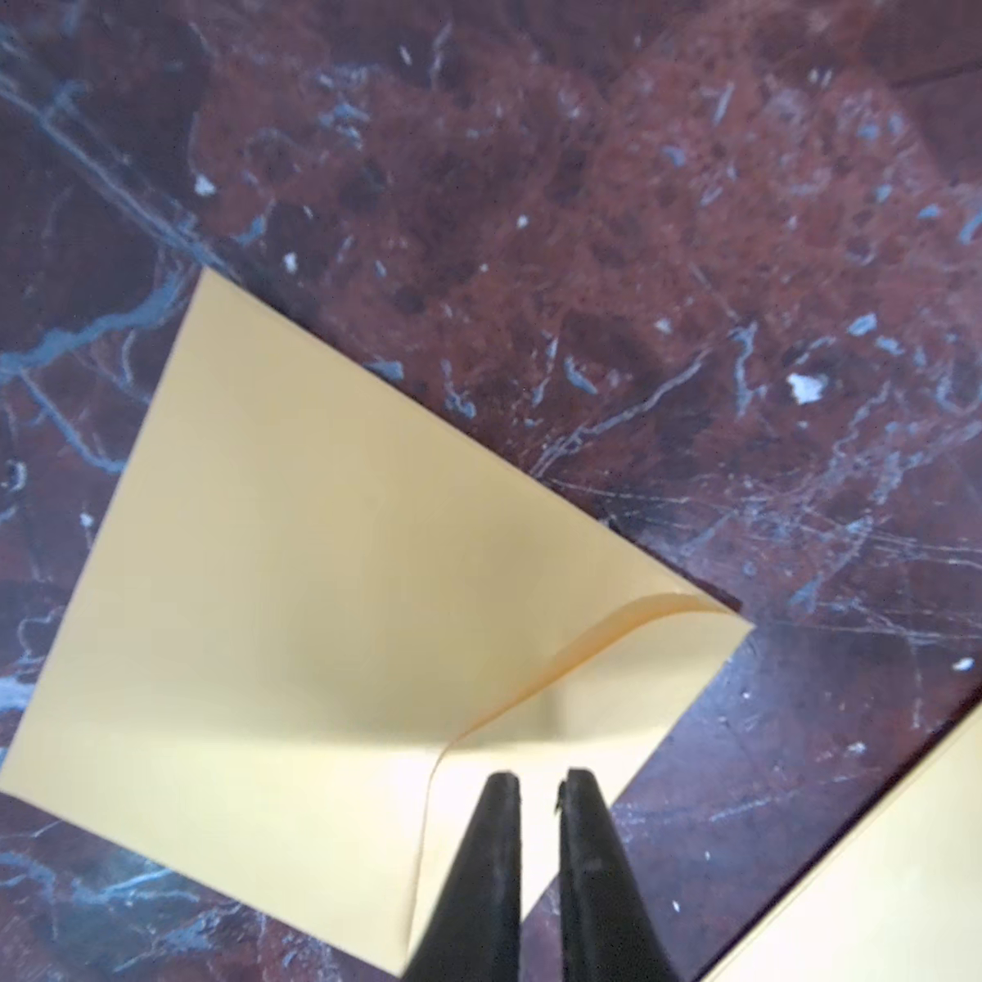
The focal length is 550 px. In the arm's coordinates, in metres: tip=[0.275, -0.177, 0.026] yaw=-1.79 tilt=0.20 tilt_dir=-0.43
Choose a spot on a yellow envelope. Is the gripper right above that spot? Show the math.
Yellow envelope: at (355, 622)
Where the gripper would land: (536, 734)
Error right in the picture: about -0.033 m
Error up in the picture: about 0.024 m
Picture right, in the arm's axes = (cos(yaw), sin(yaw)) = (cos(-1.79), sin(-1.79)) = (-0.217, -0.976)
Picture up, in the arm's axes = (-sin(yaw), cos(yaw)) = (0.976, -0.217)
Move = error right * picture right + error up * picture up = -0.033 * (-0.217, -0.976) + 0.024 * (0.976, -0.217) = (0.031, 0.027) m
New position = tip + move = (0.275, -0.177) + (0.031, 0.027) = (0.306, -0.150) m
Length of the move = sqrt(0.031^2 + 0.027^2) = 0.041 m
Lined up (within 0.02 m)? 0.041 >= 0.02, so no
